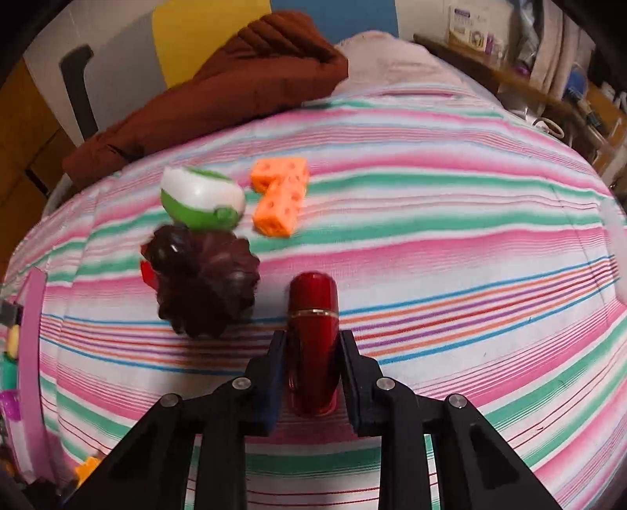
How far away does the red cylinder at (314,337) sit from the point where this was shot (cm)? Around 10.4 cm.
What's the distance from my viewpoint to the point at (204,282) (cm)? Around 10.4 cm.
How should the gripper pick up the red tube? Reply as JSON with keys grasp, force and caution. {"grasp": "close both jaws on opposite sides of the tube body", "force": "light to moderate", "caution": "glossy surface may slip, and avoid pulling the cap off"}
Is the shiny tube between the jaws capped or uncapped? Capped
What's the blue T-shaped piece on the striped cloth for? Can't tell its purpose, but it's orange, not blue.
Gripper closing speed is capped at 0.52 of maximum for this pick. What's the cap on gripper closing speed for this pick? Closing speed is capped at 0.52 of maximum.
